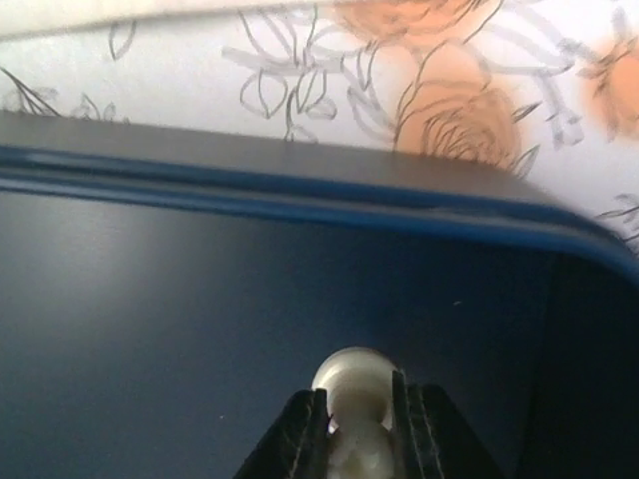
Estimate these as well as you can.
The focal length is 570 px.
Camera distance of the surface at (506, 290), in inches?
4.9 in from the camera.
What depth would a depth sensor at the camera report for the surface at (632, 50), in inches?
That's 4.4 in.
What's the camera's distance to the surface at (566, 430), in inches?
Depth: 4.3 in.
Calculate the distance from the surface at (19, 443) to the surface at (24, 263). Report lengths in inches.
Close to 1.8 in.
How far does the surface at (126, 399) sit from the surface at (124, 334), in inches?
Best guess: 0.6 in.
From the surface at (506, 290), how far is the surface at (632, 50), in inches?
They're about 2.2 in apart.
